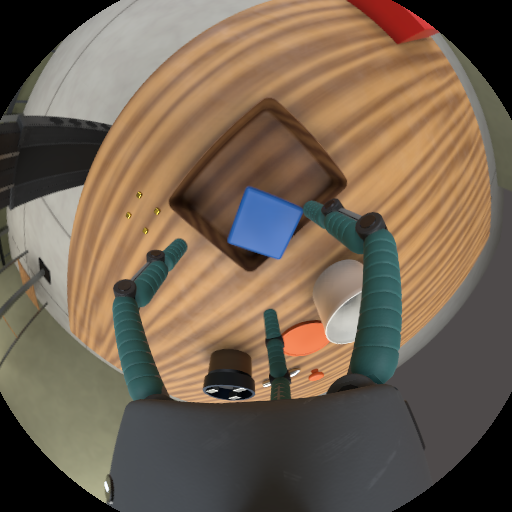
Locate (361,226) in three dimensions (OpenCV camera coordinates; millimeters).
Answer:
(48, -13, 68)

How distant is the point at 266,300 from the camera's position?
0.942 ft

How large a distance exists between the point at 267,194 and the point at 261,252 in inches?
2.30

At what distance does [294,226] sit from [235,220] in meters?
0.06

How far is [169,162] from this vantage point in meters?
0.18

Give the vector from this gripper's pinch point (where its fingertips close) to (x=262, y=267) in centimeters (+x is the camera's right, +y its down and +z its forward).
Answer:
(1.2, 1.2, 9.1)

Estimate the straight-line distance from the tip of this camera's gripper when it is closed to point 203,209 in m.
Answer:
0.10

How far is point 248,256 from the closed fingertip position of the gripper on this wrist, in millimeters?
75

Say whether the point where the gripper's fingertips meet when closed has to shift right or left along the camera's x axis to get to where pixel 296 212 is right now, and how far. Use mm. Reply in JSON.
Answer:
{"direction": "right", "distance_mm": 41}

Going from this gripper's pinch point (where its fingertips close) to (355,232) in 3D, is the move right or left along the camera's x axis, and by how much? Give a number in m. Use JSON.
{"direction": "right", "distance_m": 0.049}

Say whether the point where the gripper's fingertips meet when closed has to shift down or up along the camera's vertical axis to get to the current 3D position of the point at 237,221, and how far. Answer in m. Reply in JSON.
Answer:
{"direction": "up", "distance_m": 0.037}

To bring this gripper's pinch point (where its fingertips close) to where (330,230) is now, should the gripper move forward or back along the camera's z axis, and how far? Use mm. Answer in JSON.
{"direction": "back", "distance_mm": 71}

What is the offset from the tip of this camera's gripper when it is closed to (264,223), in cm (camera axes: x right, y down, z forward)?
(1.1, -3.6, -0.3)

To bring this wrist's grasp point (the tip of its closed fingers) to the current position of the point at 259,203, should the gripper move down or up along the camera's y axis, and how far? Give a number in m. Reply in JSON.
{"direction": "up", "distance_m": 0.053}

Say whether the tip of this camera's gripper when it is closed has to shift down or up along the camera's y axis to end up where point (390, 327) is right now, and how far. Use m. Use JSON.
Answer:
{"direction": "down", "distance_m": 0.016}

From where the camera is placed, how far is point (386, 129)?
0.16 m

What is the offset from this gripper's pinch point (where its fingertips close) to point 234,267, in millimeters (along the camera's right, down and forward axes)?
(-29, 12, 89)

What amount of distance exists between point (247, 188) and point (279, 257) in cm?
7.7

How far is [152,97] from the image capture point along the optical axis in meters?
0.14

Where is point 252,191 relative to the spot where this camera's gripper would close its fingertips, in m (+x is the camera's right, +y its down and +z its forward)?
(-0.001, -0.063, -0.017)
